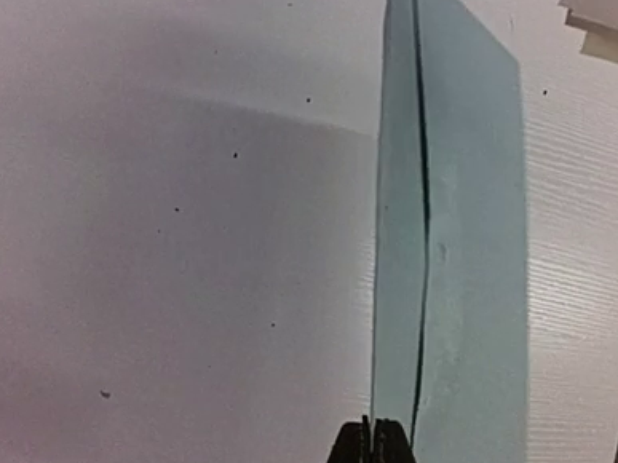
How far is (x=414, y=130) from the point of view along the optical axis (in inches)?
13.77

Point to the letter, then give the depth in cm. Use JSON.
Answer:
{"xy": [475, 206], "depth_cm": 34.8}

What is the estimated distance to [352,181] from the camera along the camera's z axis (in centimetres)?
34.2

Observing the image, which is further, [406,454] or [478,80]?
[478,80]

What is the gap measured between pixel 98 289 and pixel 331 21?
0.232 metres

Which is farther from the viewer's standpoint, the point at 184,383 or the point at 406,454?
the point at 184,383

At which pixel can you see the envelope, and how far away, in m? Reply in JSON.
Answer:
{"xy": [467, 270], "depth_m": 0.342}

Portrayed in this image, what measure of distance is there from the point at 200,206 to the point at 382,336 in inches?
5.33

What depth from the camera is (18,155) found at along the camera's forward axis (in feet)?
1.030

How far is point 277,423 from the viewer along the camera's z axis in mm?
316

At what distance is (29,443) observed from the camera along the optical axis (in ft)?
0.961

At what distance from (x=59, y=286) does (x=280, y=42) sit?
211 mm

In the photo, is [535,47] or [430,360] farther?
[535,47]

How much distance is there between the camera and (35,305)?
1.001ft

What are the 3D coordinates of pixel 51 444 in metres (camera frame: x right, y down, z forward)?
(-0.159, 0.133, 0.295)

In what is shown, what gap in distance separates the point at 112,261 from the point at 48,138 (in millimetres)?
89

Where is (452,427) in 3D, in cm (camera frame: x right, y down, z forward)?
(8.9, 12.8, 32.7)

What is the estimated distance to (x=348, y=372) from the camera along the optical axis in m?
0.326

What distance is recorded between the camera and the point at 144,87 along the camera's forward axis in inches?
13.04
